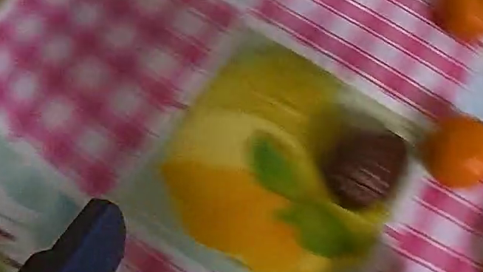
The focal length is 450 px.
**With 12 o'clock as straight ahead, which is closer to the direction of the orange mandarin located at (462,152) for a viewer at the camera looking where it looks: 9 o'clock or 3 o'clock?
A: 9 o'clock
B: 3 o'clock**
B

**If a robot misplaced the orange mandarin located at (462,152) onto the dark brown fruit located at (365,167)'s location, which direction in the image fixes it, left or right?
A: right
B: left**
A

